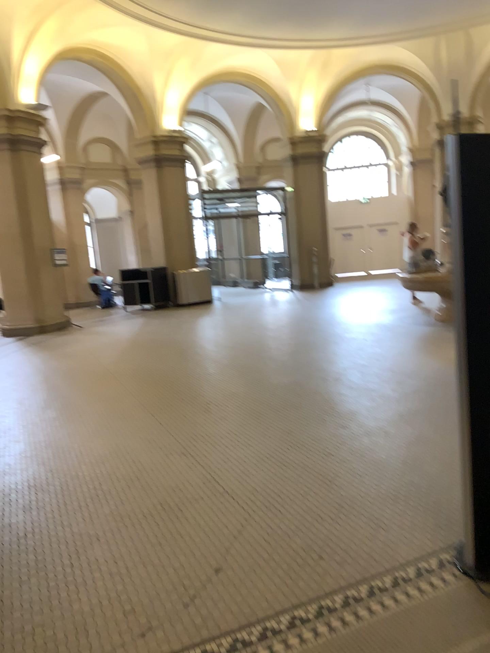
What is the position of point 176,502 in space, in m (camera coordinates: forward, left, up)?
(3.22, 0.41, -1.05)

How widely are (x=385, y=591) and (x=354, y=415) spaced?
2.31 metres

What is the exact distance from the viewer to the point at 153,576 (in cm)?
250

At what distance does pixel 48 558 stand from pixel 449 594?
189cm

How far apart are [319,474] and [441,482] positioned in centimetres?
73

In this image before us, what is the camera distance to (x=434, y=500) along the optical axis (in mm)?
3004

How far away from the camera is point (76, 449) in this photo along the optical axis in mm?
4266

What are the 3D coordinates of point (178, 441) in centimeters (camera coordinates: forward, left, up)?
(426, 53, -91)

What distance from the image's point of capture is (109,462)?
395 centimetres

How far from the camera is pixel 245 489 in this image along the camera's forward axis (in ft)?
10.9

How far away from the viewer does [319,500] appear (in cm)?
312

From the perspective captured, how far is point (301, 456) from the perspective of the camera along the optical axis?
12.4ft

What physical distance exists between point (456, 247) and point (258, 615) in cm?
166

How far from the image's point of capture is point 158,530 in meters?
2.91

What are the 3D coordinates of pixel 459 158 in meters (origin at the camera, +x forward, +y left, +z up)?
(2.09, -0.82, 0.64)

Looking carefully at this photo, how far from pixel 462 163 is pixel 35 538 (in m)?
2.78

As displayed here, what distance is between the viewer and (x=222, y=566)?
99.6 inches
